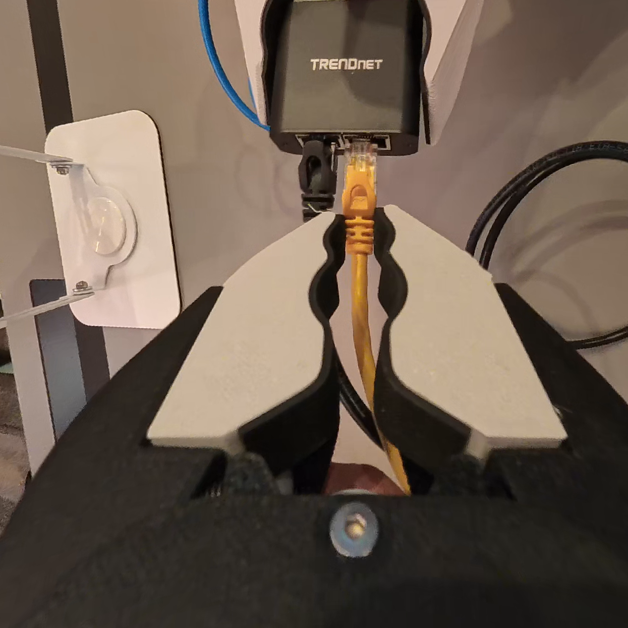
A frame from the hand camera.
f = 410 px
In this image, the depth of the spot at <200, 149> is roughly 0.383 m.
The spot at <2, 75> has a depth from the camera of 0.478 m.
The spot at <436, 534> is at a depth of 0.052 m.
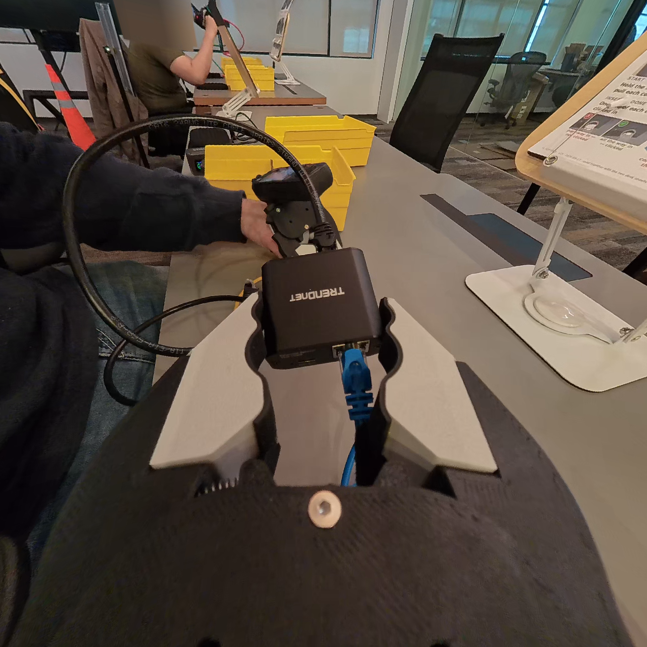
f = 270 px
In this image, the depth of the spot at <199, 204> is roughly 0.370 m.
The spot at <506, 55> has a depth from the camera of 4.445 m.
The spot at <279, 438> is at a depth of 0.259 m.
